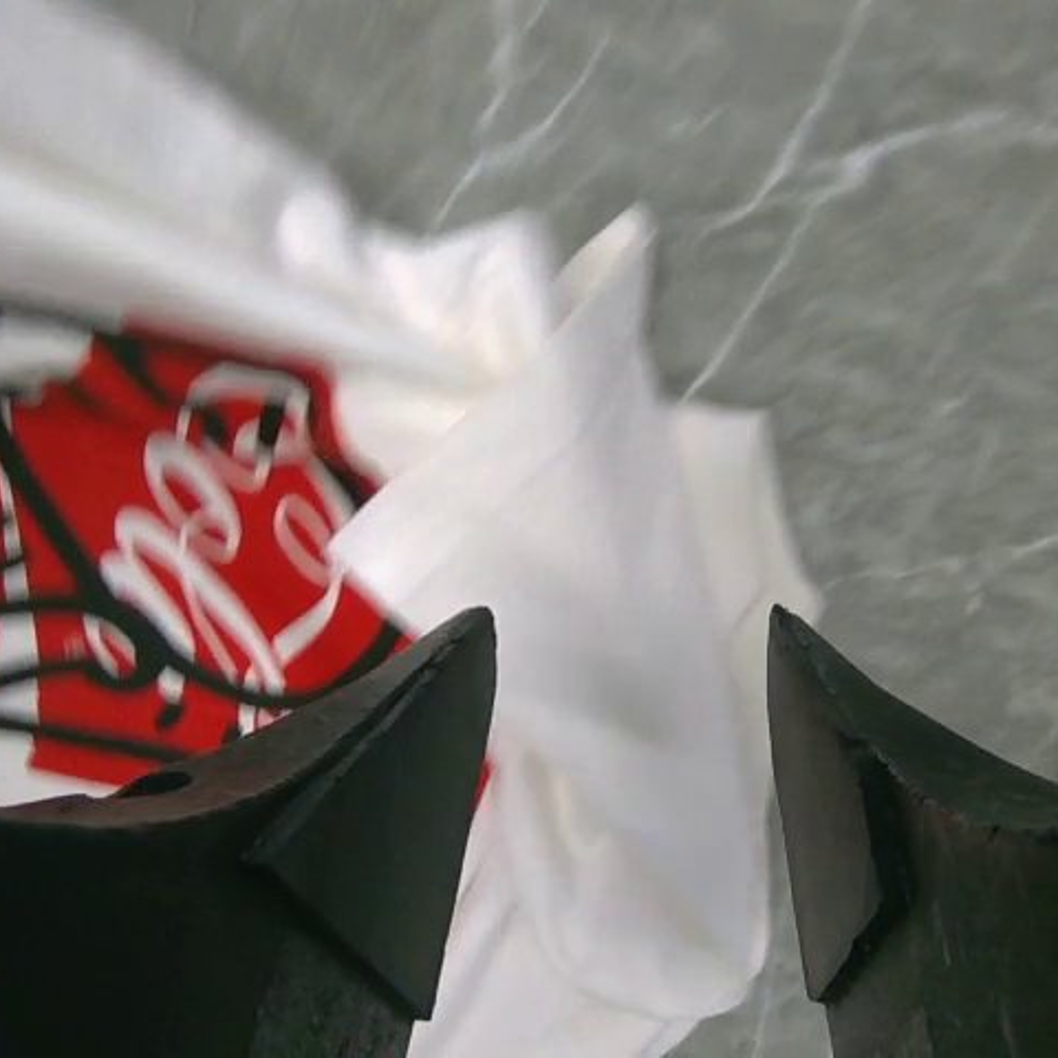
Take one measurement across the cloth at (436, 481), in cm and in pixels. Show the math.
Real size ≈ 32.0 cm
Edges: (192, 78), (744, 989)
Size in the image = √((744 - 192)² + (989 - 78)²) = 1065 px
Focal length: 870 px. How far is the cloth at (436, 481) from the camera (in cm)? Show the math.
Depth = focal length · real size / size in the image = 870 · 32.0 / 1065 = 26.1 cm
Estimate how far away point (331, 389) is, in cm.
25.1
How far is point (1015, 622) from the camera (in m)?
0.376
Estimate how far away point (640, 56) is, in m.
0.308
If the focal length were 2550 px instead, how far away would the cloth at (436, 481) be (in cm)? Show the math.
Depth = focal length · real size / size in the image = 2550 · 32.0 / 1065 = 76.6 cm
